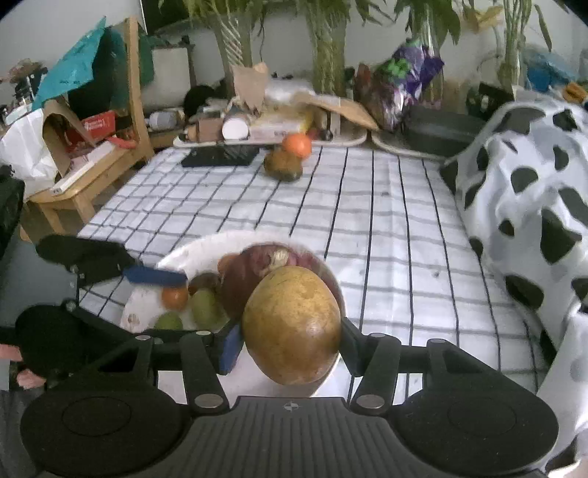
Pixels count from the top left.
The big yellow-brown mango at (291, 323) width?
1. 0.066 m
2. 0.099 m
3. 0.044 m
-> 3
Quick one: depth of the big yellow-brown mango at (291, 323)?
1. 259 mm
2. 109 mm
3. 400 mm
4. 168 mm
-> 2
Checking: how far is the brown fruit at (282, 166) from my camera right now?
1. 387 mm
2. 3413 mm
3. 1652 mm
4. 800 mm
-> 1
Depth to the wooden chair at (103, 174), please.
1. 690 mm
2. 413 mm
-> 1
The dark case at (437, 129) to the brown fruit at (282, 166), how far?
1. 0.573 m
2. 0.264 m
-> 2
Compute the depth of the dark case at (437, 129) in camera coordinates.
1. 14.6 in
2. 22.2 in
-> 1
